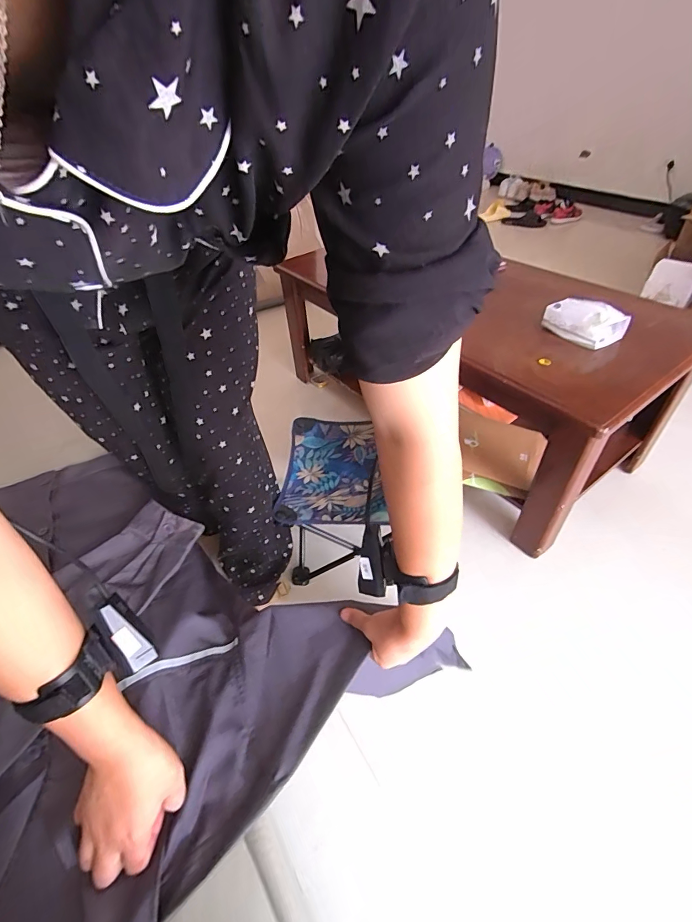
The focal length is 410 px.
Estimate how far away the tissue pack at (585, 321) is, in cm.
87.0
